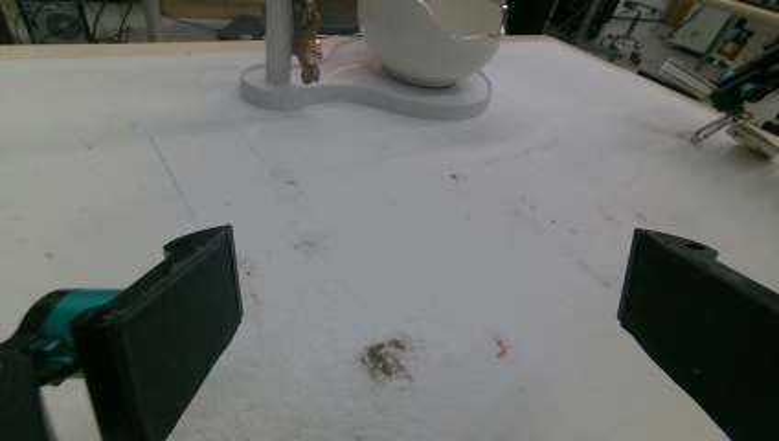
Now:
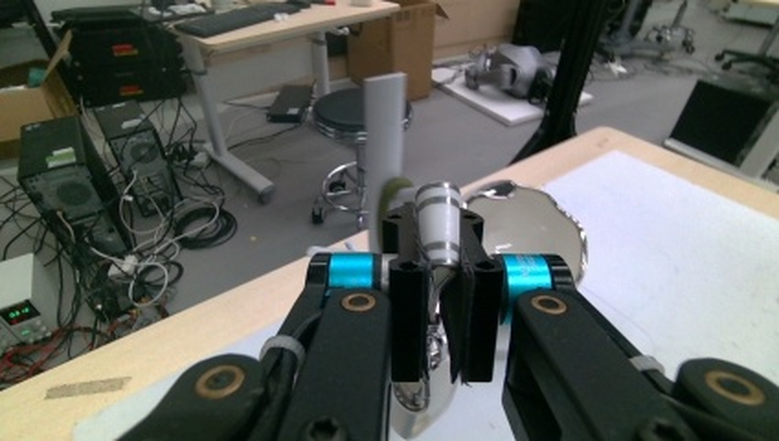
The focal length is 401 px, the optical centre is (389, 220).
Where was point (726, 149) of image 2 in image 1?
hidden
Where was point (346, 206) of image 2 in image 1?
hidden
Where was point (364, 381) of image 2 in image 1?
on the gripper
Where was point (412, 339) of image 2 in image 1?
on the gripper
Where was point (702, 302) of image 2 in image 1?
[608, 124]
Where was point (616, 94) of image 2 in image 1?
hidden
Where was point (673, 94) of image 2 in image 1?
hidden
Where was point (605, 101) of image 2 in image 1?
hidden
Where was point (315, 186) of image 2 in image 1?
hidden
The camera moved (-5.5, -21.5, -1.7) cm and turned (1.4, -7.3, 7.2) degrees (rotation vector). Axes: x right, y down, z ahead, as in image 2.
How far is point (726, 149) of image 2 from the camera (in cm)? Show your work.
Match in image 1: hidden, so can't triangulate
Estimated depth ~ 178.8 cm
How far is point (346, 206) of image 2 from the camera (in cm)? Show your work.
Match in image 1: hidden, so can't triangulate
Estimated depth ~ 155.0 cm
